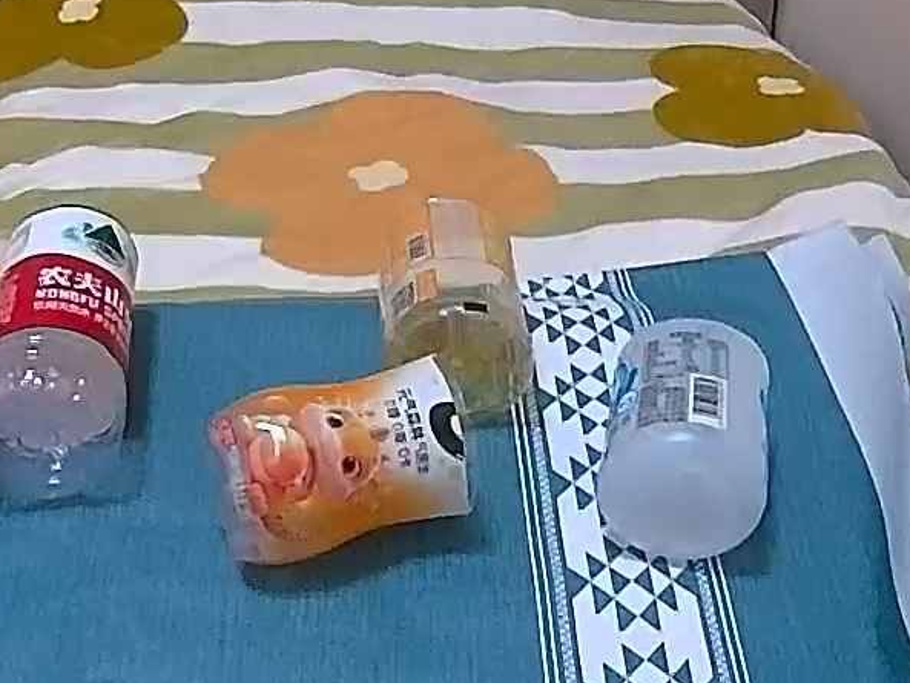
Is there more horizontal room between the orange cartoon cup and the left edge of the photo than between it and the right edge? -> no
Is the orange cartoon cup closer to the left or right edge of the photo? -> left
